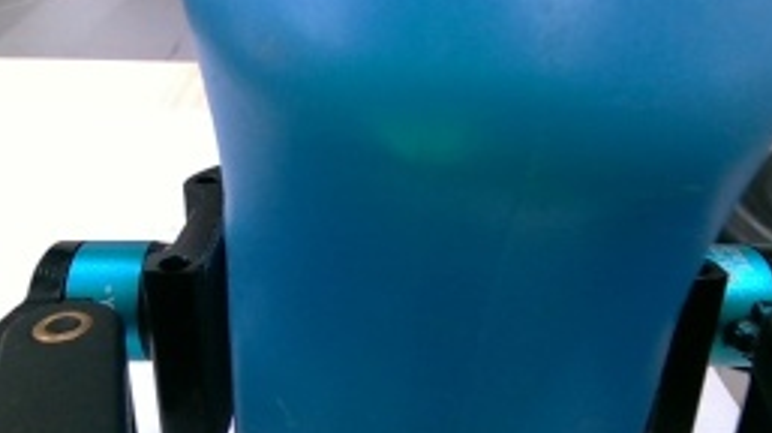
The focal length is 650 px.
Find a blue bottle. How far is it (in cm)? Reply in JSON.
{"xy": [506, 22], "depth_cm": 4.4}
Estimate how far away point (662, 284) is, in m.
0.057
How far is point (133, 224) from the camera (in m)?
0.306
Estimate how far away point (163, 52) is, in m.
2.161
